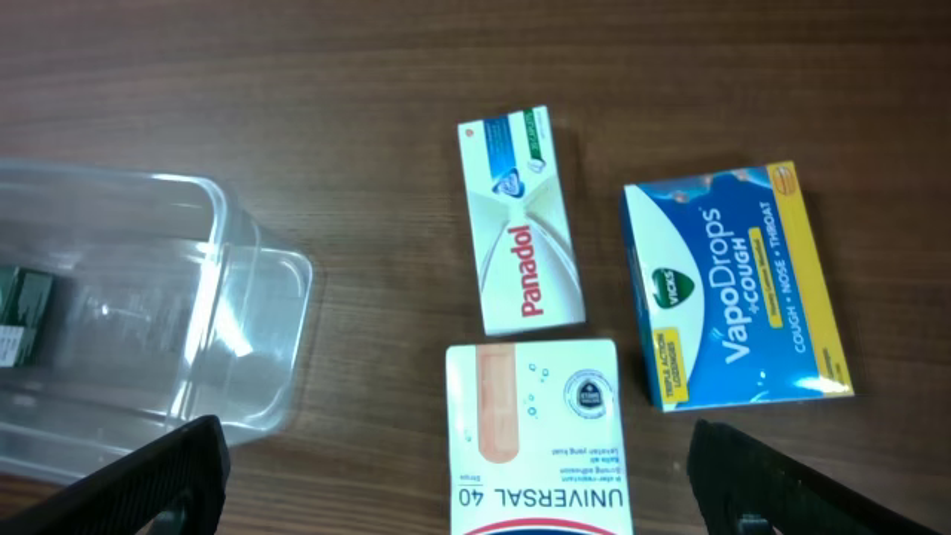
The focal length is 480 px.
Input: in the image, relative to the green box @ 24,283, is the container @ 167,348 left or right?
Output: Right
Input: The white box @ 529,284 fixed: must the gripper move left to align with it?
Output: No
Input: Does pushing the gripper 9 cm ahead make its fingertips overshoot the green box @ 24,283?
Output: No
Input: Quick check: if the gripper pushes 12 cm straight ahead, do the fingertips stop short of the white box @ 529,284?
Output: Yes
